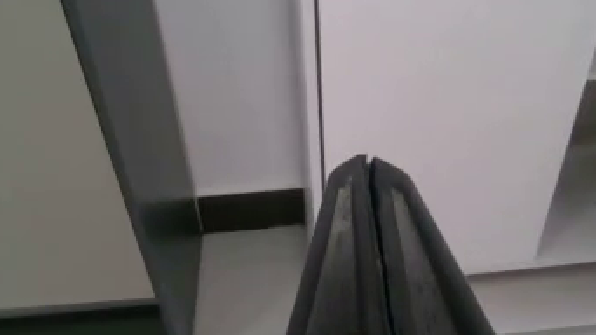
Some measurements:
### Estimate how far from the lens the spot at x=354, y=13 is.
around 47.0 centimeters

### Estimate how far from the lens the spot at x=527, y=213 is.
around 61.5 centimeters

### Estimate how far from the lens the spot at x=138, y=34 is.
around 64.1 centimeters

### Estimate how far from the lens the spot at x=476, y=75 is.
around 51.2 centimeters

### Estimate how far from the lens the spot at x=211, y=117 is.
around 83.1 centimeters

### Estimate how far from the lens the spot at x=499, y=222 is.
around 61.9 centimeters

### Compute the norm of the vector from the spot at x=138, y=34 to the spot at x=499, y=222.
around 44.8 centimeters

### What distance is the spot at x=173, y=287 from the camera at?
around 67.7 centimeters

